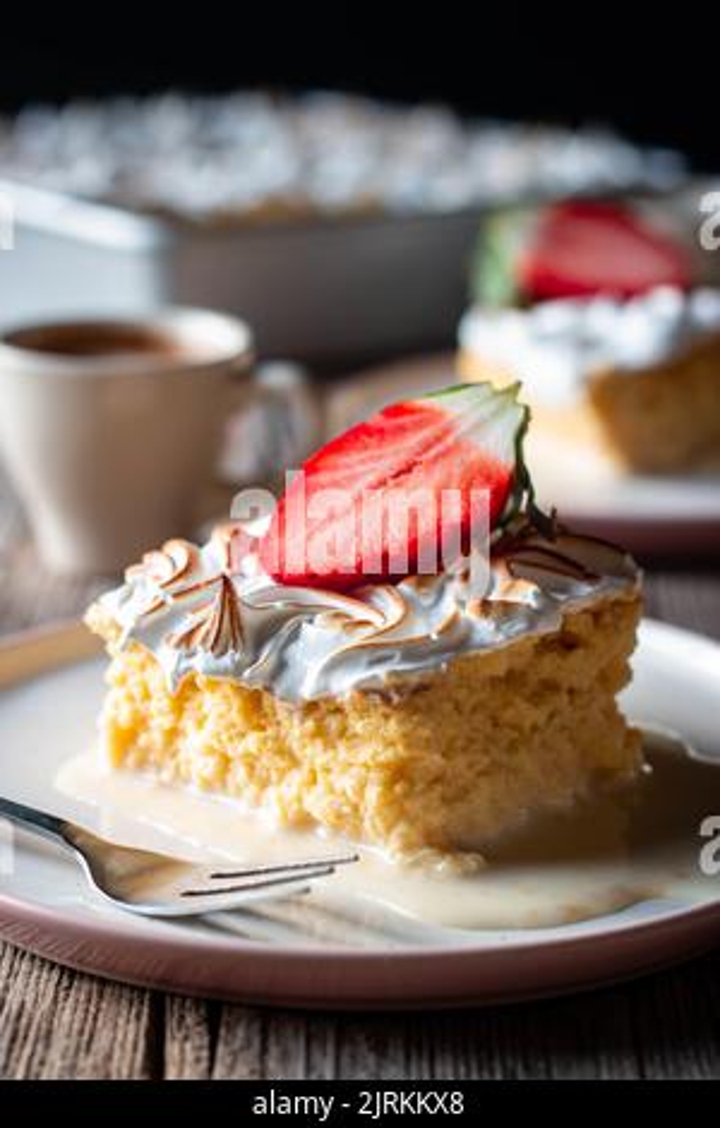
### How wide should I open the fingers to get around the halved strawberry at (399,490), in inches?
Looks like 1.0 in.

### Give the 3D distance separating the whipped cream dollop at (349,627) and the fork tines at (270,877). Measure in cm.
Around 4.1 cm, point to point.

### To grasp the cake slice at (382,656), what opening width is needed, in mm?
My estimate is 66 mm.

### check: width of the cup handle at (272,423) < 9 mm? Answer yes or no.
no

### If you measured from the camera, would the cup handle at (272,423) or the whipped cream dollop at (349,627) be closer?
The whipped cream dollop sits closer.

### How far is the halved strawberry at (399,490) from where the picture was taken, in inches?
About 17.7 in.

